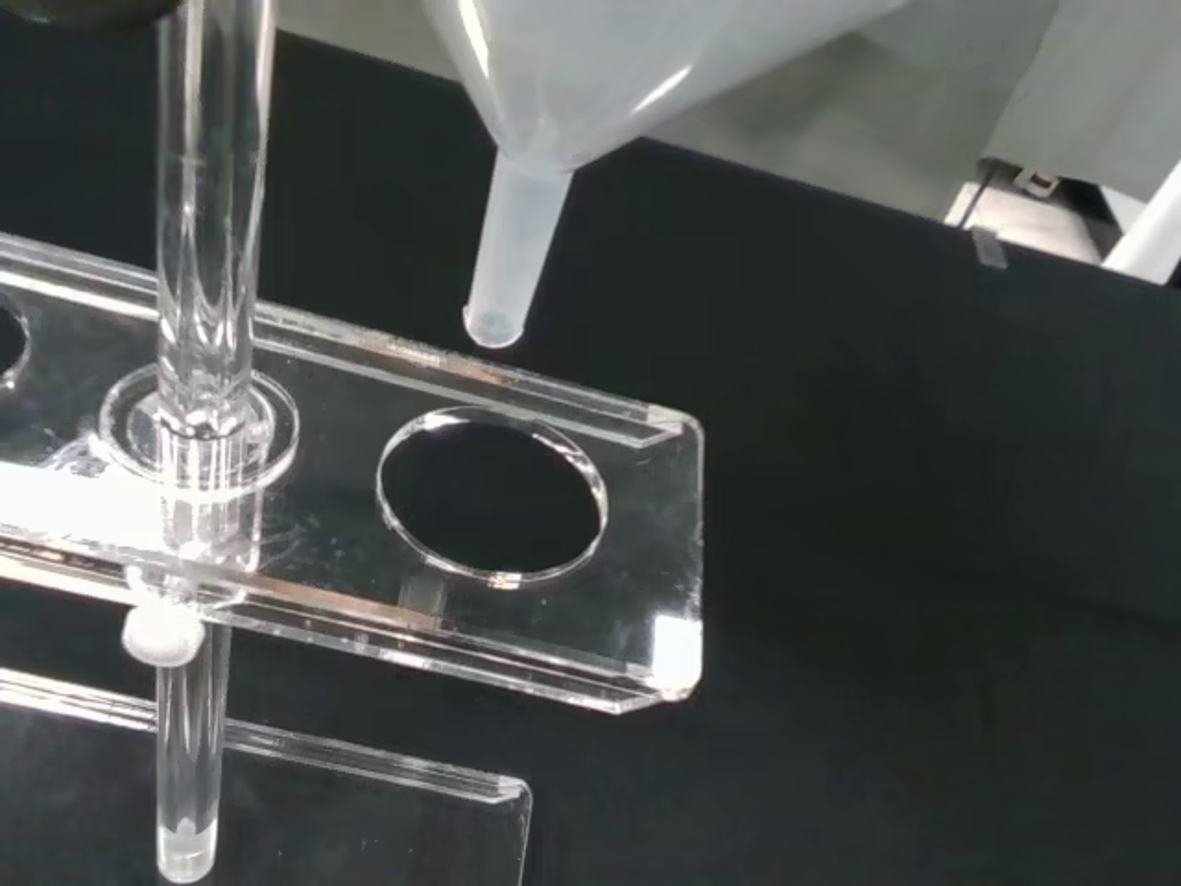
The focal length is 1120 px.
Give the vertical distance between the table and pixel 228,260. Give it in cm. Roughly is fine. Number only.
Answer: 22
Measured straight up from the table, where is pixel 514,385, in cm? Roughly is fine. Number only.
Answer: 18
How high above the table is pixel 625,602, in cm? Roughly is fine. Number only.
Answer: 19
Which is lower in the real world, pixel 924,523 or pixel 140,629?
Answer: pixel 924,523
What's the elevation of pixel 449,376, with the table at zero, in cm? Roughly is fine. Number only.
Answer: 18
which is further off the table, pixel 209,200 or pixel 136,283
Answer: pixel 209,200
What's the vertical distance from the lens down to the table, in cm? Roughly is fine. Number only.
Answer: 34
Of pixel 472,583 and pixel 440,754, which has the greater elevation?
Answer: pixel 472,583
